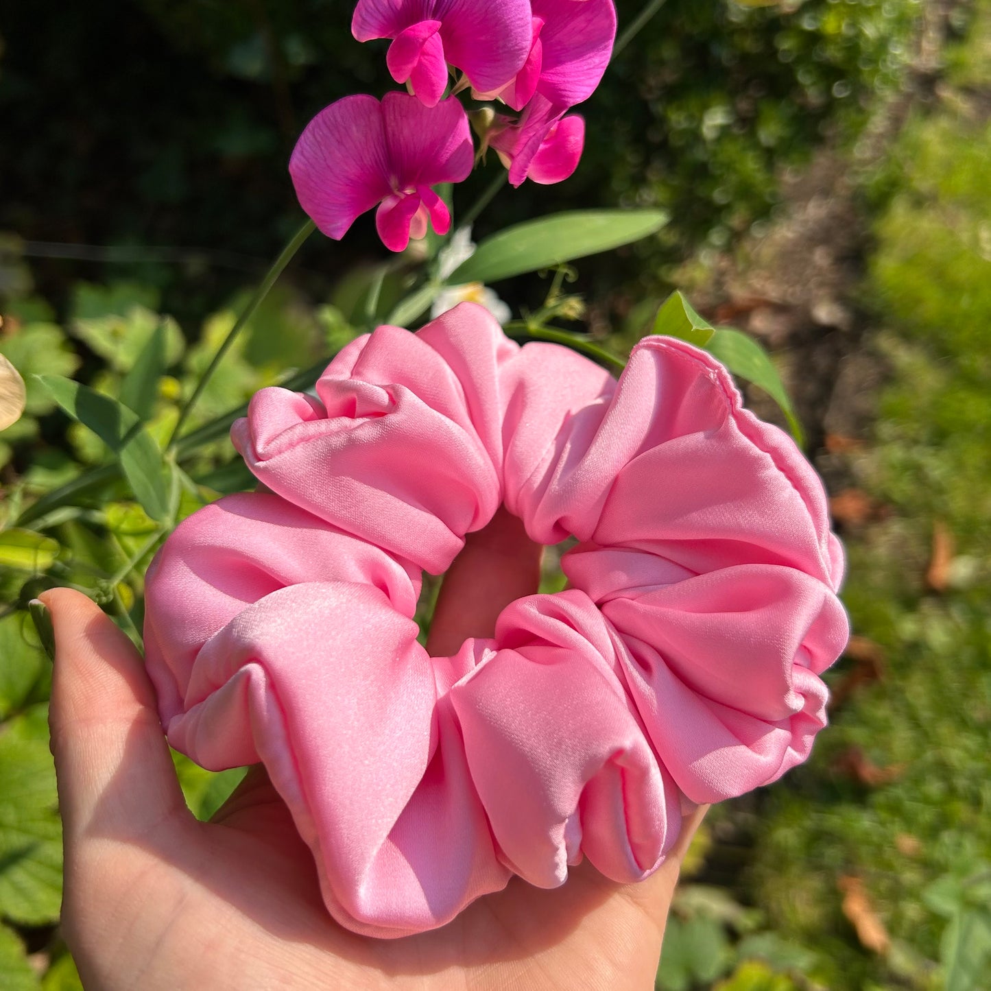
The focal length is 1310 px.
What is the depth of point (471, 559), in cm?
29.6
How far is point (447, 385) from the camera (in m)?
0.246
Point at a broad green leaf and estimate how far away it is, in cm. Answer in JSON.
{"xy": [555, 242], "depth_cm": 28.4}
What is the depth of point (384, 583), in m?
0.239
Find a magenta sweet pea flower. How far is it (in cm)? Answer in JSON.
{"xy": [380, 164], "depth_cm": 22.1}
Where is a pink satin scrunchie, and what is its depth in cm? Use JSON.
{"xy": [552, 670], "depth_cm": 22.7}
